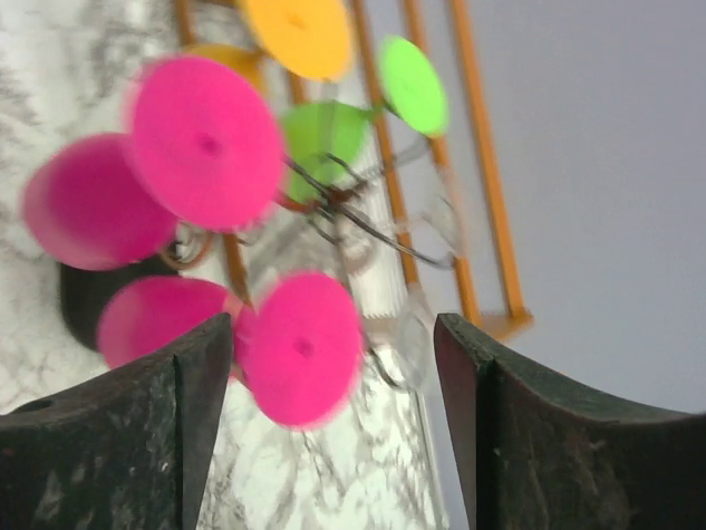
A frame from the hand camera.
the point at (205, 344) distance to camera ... 119 millimetres
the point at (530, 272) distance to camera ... 634 millimetres
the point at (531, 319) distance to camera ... 453 millimetres
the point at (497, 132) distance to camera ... 638 millimetres
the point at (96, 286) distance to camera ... 442 millimetres
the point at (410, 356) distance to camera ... 285 millimetres
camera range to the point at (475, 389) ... 104 millimetres
